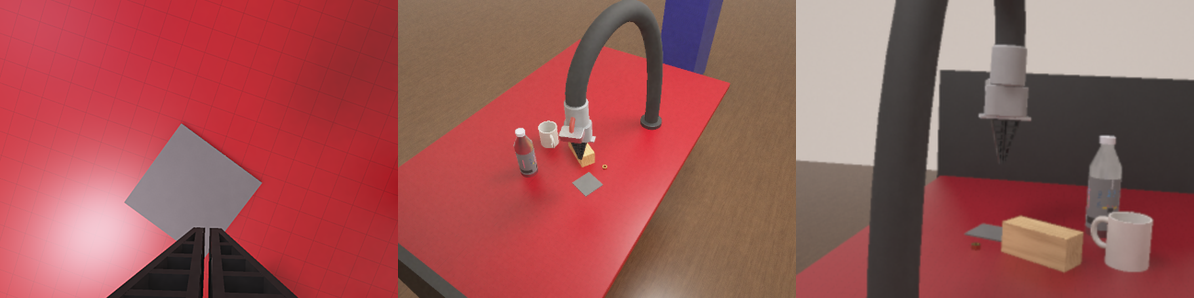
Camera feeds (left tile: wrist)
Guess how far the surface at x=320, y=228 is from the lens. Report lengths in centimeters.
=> 27.1
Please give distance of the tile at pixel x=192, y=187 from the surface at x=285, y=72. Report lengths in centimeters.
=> 11.4
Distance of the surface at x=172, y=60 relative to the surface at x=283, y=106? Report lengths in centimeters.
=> 9.2
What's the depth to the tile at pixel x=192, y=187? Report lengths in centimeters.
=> 27.1
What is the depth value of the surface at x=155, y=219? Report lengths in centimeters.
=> 27.5
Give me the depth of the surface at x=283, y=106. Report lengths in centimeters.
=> 26.5
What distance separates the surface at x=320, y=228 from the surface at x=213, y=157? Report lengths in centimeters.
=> 10.1
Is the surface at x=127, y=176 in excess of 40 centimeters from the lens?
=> No
